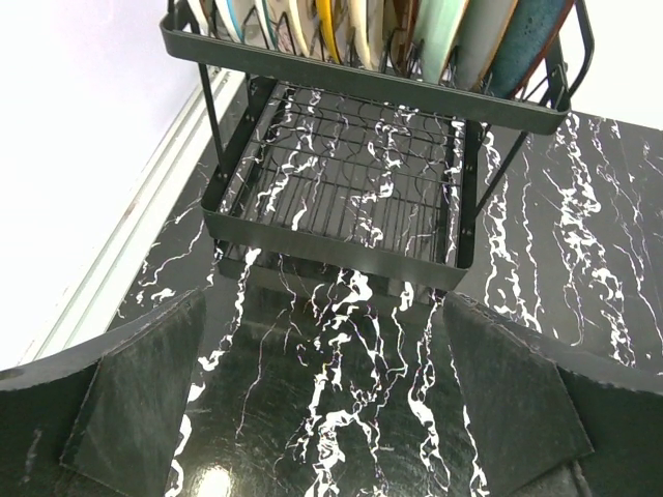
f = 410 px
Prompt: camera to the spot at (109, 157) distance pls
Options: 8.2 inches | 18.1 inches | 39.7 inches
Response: 18.1 inches

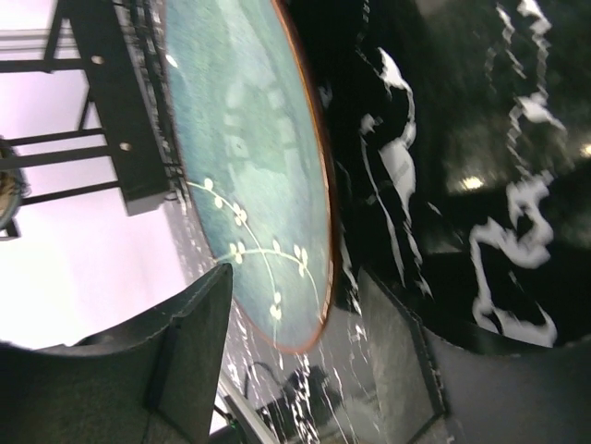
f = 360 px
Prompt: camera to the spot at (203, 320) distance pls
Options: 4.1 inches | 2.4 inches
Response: 4.1 inches

